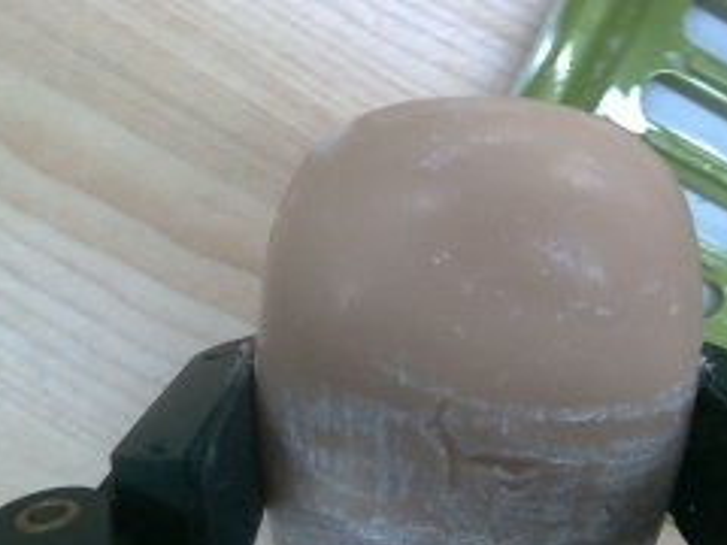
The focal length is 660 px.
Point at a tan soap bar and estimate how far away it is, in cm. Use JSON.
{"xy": [480, 340], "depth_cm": 6.9}
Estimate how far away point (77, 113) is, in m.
0.158
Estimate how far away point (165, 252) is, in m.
0.167
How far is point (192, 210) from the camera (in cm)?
16.4
